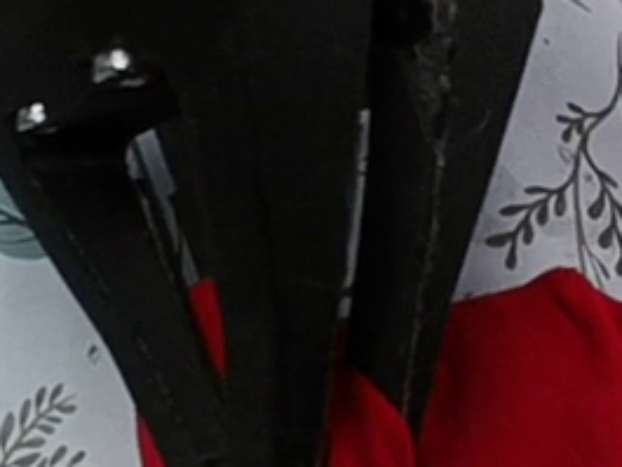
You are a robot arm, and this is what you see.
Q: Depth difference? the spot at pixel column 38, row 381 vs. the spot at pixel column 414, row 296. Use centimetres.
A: about 3.4 cm
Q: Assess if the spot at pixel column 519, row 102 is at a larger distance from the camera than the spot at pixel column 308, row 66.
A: yes
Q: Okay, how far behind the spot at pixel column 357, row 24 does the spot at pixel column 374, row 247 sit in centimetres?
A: about 2.2 cm
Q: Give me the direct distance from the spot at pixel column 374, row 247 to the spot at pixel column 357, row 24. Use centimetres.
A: about 3.1 cm
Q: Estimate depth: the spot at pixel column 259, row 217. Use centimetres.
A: about 7.5 cm
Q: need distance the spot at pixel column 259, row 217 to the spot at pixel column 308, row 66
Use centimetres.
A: about 1.5 cm
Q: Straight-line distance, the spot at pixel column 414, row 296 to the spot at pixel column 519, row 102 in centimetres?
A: about 9.9 cm
